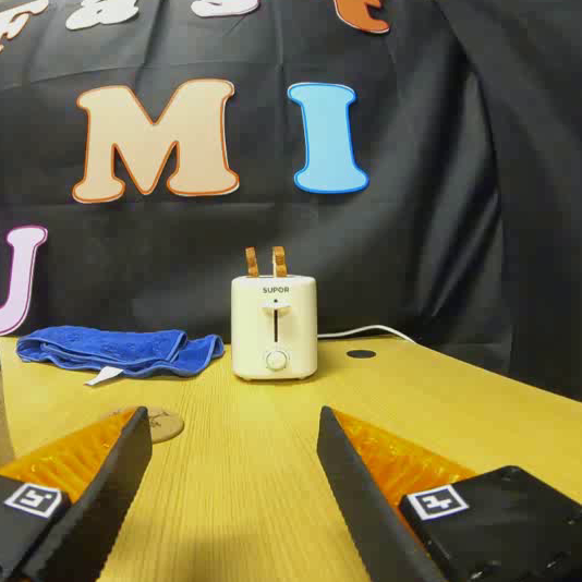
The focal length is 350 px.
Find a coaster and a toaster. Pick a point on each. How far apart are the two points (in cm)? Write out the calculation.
Coaster: pixel (167, 424), depth ≈ 32.7 cm
Toaster: pixel (275, 327), depth ≈ 47.6 cm
Gap across the image ≈ 15.6 cm
Depth gap = 47.6 - 32.7 = 14.9 cm
Distance = sqrt(gap across the image^2 + depth gap^2) = sqrt(15.6^2 + 14.9^2) = 21.6 cm
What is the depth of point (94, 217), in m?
0.72
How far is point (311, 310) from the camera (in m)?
0.48
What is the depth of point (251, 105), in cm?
71.1
